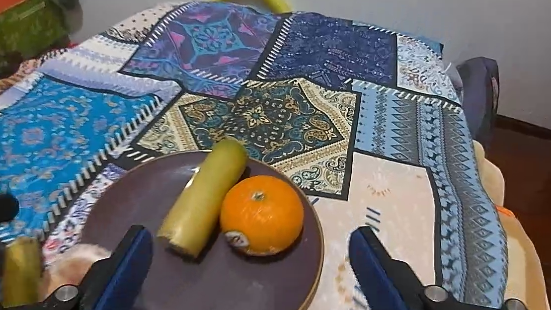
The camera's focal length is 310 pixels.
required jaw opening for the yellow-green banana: 3 cm
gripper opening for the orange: 6 cm
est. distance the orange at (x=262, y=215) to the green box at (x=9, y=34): 147 cm
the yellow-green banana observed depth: 23 cm
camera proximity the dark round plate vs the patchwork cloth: the dark round plate
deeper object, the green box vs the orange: the green box
